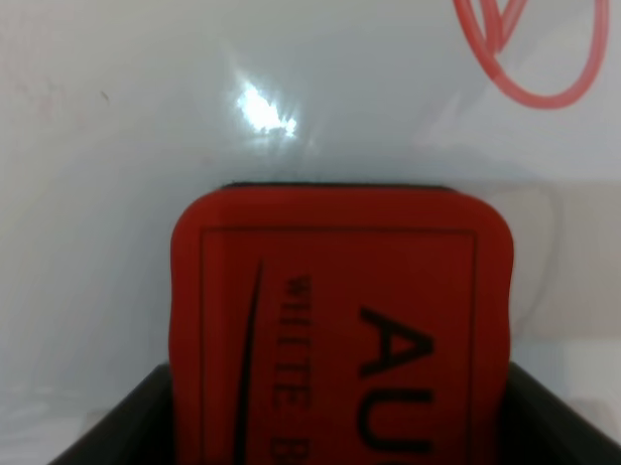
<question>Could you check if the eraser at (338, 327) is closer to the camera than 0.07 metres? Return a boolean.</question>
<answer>false</answer>
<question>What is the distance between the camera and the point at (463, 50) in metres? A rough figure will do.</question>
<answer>0.10</answer>
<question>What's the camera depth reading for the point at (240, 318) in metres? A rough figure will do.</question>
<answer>0.09</answer>
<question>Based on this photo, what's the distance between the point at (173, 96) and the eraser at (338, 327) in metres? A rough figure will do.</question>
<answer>0.04</answer>
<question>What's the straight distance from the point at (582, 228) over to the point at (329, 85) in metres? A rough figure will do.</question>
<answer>0.05</answer>
